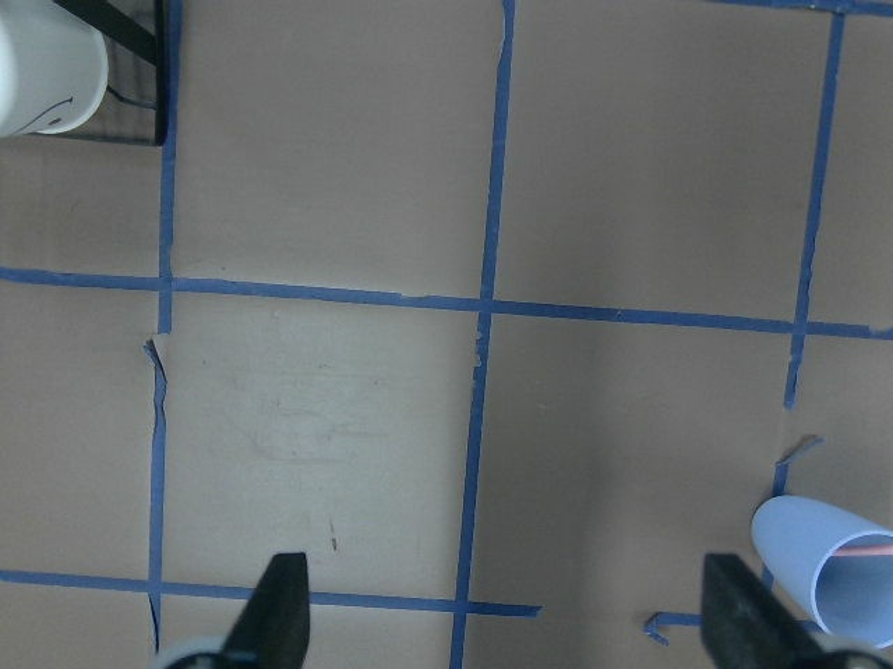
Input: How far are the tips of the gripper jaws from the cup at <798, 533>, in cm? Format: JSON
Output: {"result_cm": 37.4}
